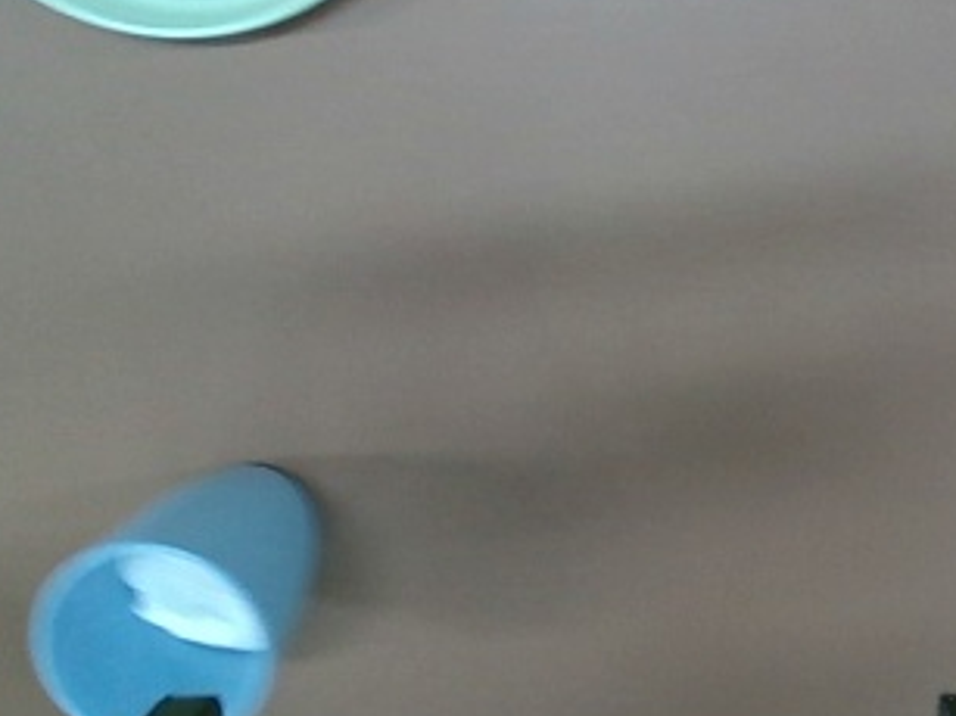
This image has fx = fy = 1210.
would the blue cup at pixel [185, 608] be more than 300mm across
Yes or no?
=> No
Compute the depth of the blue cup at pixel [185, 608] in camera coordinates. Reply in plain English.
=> The distance from the camera to the blue cup at pixel [185, 608] is 466mm.
